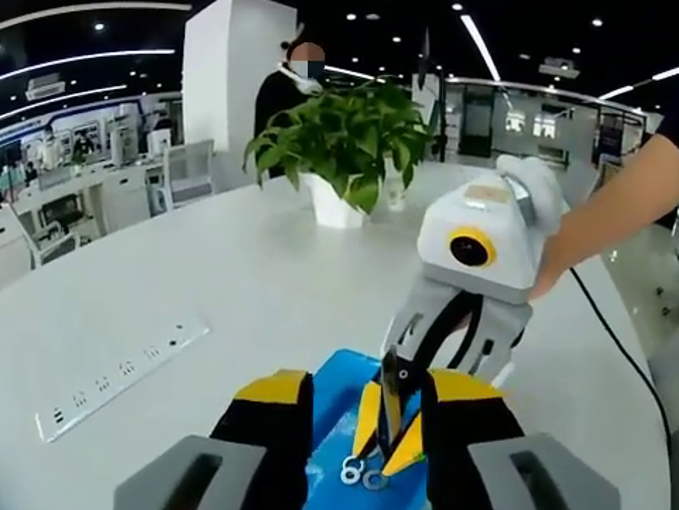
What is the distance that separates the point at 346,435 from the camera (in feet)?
0.741

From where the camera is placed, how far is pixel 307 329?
0.364 metres

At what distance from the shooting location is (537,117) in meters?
4.273

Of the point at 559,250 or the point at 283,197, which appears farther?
the point at 283,197

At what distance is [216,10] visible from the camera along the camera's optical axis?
7.200 feet

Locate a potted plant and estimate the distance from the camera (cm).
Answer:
(346,146), 52.7 cm

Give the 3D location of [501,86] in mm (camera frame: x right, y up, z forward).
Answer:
(3041, 3182, 4375)

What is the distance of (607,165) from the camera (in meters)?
3.417

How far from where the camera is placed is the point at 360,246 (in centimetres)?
58.5

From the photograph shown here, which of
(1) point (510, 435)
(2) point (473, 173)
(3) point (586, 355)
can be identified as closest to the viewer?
(1) point (510, 435)

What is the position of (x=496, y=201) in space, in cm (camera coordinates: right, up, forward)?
(8.1, 2.7, 13.7)

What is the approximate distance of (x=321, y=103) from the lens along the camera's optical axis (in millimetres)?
579

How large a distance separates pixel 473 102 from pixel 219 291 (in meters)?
5.855

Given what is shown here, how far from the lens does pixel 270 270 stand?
50.3cm

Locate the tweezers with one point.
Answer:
(387, 411)

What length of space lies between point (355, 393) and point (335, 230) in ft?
1.432

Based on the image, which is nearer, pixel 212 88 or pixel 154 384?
pixel 154 384

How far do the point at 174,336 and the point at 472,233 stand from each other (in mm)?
368

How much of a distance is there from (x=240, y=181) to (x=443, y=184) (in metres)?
2.244
